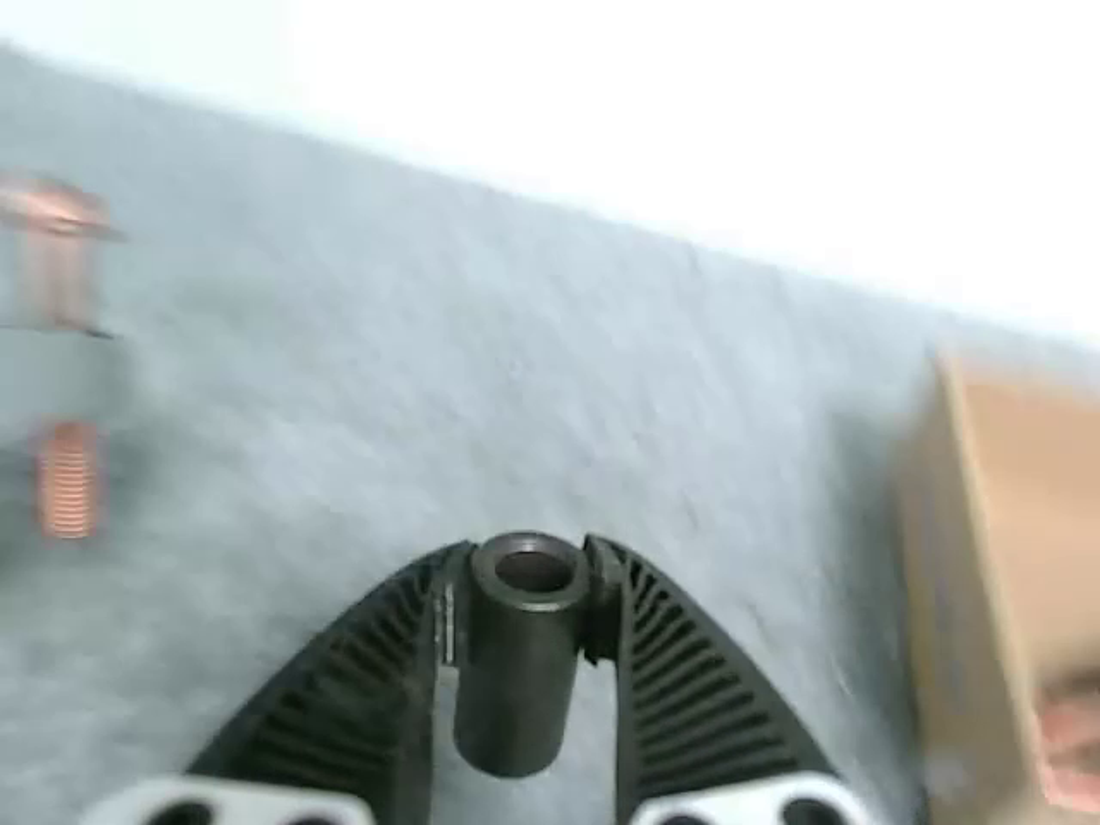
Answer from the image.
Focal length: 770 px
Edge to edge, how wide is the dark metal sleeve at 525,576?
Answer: 0.6 in
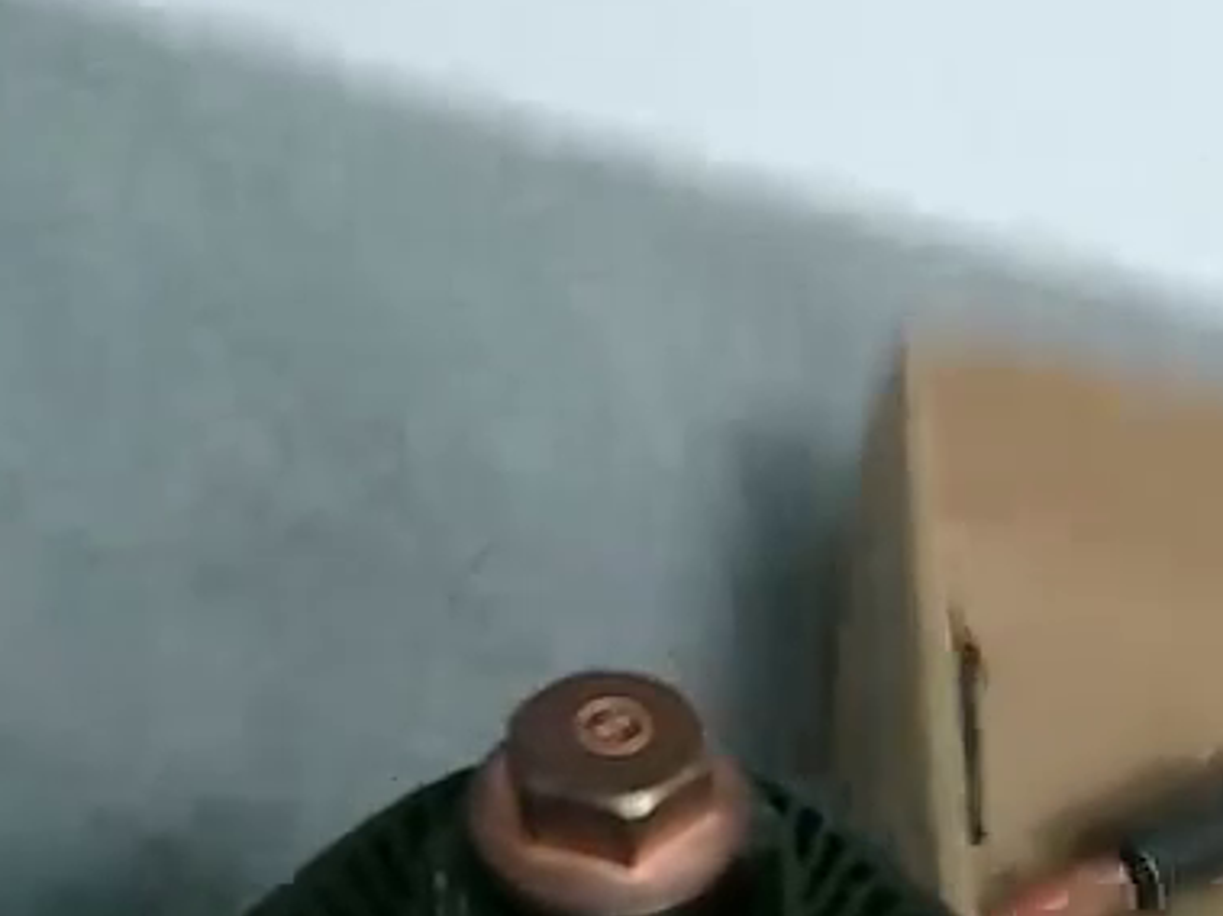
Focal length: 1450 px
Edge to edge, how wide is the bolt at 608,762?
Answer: 0.6 in
